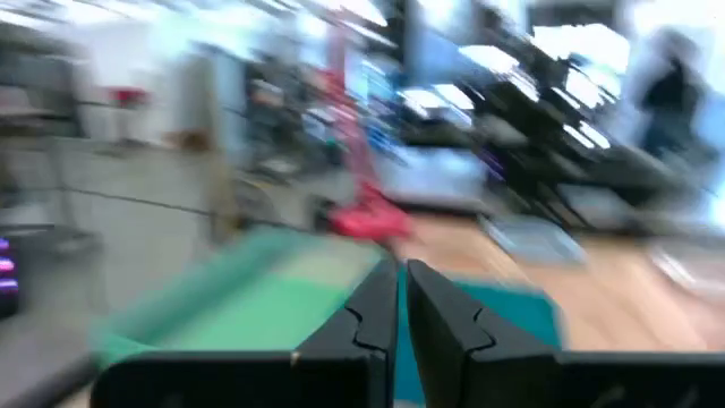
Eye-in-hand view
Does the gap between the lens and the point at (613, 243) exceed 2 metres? no
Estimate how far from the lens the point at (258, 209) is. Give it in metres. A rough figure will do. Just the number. 2.4
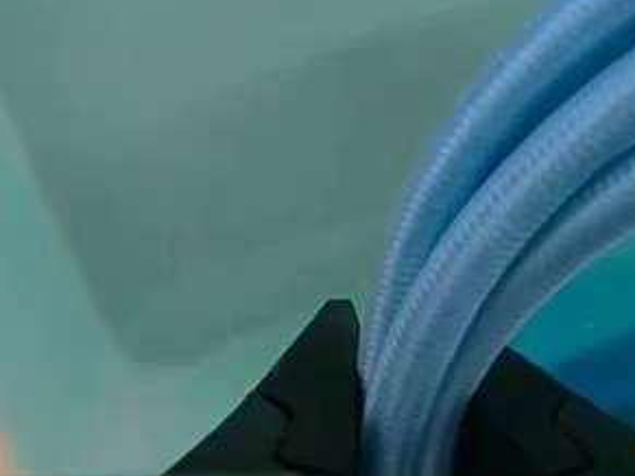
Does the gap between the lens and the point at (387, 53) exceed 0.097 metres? yes
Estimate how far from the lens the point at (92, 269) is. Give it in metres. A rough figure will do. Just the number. 0.2
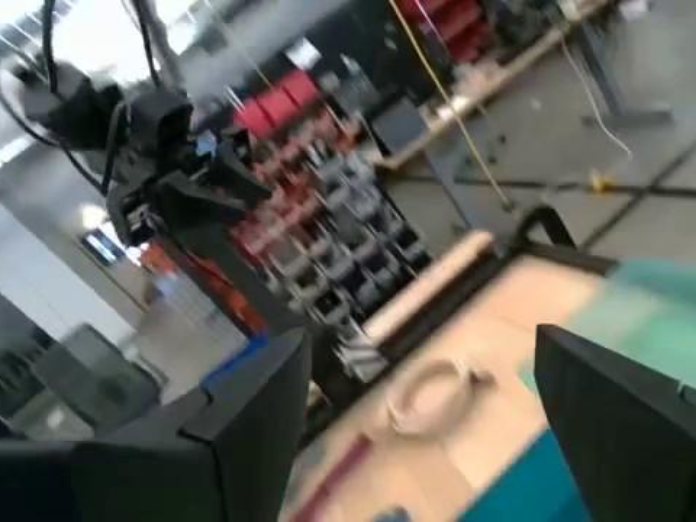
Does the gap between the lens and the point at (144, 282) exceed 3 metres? yes
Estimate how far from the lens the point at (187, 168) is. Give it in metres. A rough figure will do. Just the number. 0.5
